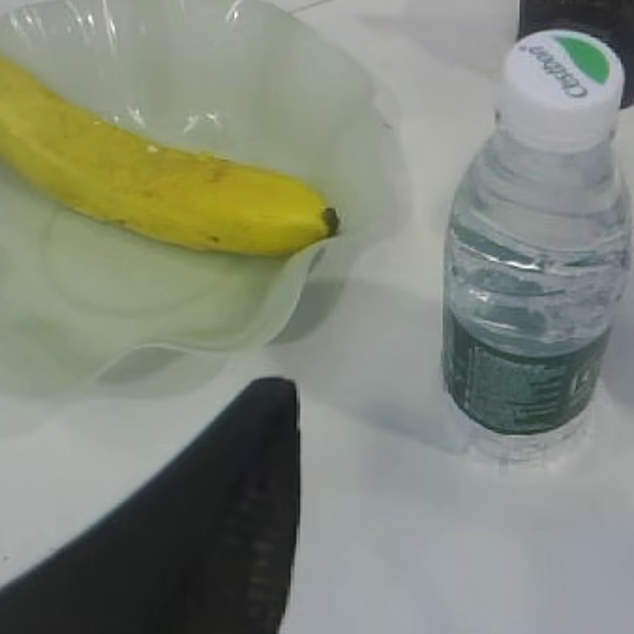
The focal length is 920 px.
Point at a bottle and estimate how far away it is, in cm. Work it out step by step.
Location: (539, 233)
Edge pixels: (447, 242), (629, 248)
Apparent size = sqrt((629 - 447)^2 + (248 - 242)^2) = 182 px
True size ≈ 5.5 cm
Distance from the camera = focal length * true size / apparent size = 920 * 5.5 / 182 = 27.8 cm
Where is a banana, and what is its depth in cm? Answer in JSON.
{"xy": [188, 199], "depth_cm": 38.3}
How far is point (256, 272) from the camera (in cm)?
40.0
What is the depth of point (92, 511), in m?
0.338
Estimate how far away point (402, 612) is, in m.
0.318
